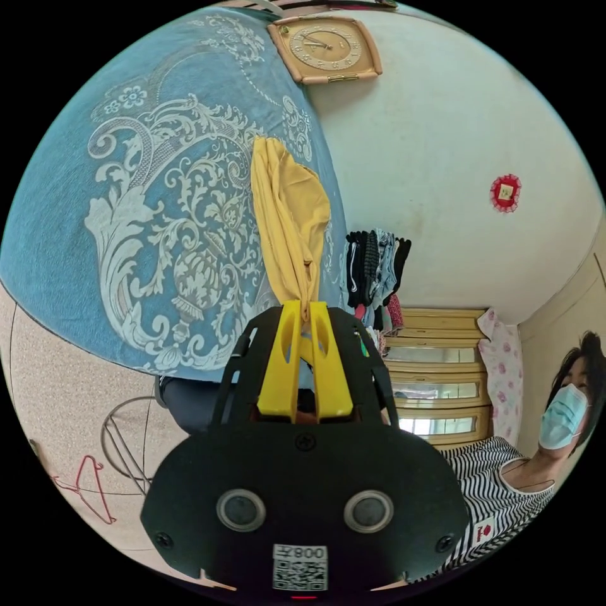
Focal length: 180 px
I need to know if the spot at (338, 209) is closer than 200 centimeters to the camera. -> Yep
Determine whether the spot at (415, 233) is positioned at a distance of less than 60 centimeters from the camera. -> Nope
How big is the depth gap between the spot at (389, 320) and the spot at (180, 224)? Tell me briefly. -> Around 164.7 centimeters deeper.
The spot at (178, 368) or the spot at (241, 274): which one is nearer the camera? Tell me briefly. -> It looks like the spot at (178, 368) is nearer.
The spot at (432, 334): less than 300 centimeters from camera? -> Yep
Distance of the spot at (178, 368) relative to the spot at (432, 334)? Tell me briefly. -> 283.9 centimeters or so.
